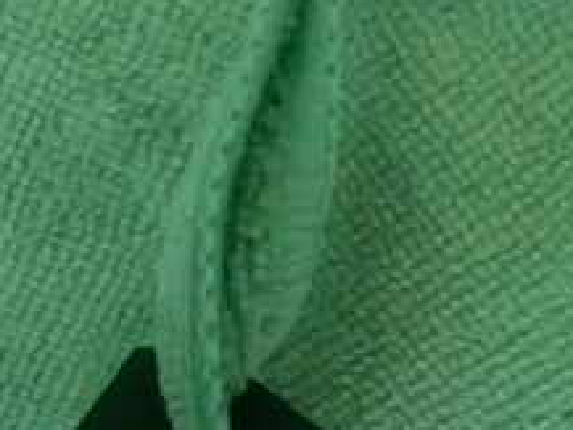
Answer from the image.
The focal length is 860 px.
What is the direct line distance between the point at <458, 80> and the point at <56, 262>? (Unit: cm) It comes to 5.5 centimeters.
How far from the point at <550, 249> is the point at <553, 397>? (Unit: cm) Around 1.9 centimeters, point to point.
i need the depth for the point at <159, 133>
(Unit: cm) Approximately 10.8 centimeters.
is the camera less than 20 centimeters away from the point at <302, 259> Yes.
